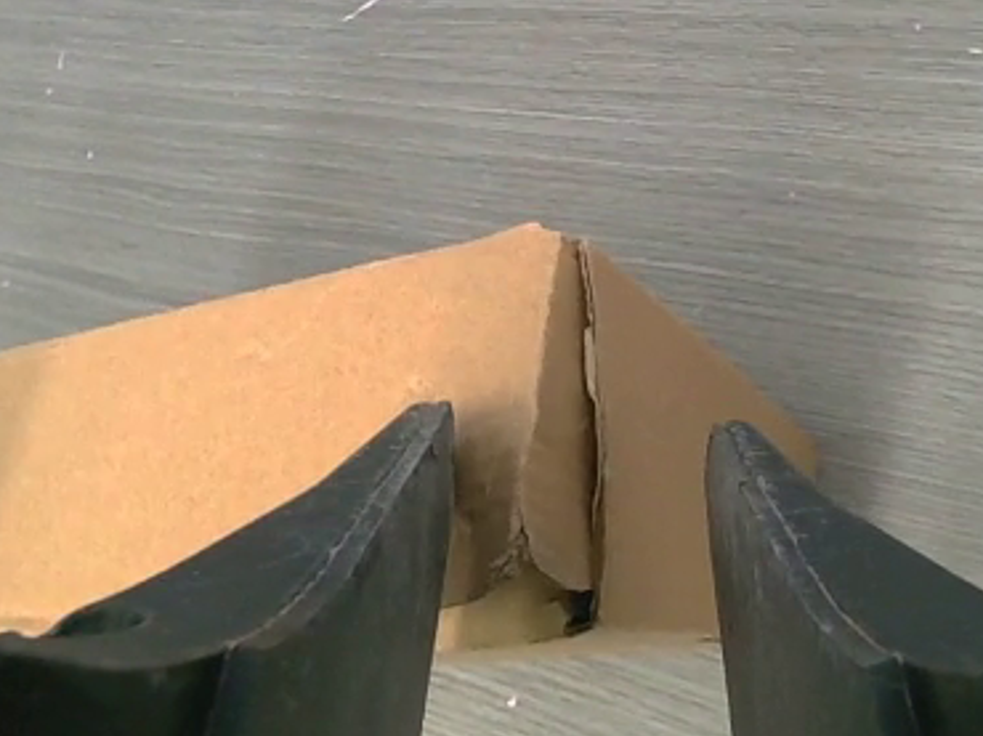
Only counting the approach direction, the cardboard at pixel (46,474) is forward of the fingertip plane by 1.8 centimetres.
The left/right gap between the gripper fingers and the cardboard measures 10.0 centimetres left.
